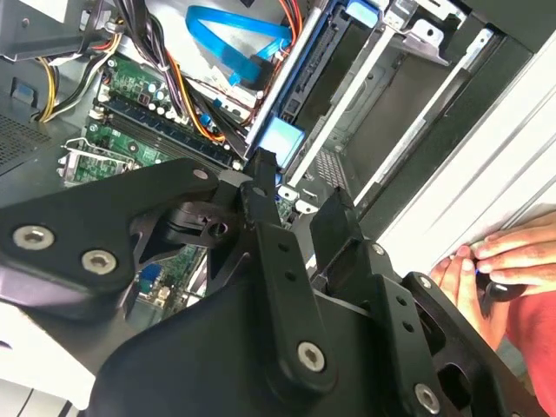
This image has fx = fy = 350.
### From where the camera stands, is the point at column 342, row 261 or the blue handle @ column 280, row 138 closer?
point at column 342, row 261

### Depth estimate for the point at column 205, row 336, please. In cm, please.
6.7

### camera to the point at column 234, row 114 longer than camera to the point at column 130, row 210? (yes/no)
Yes

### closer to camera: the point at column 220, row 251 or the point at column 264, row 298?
point at column 264, row 298

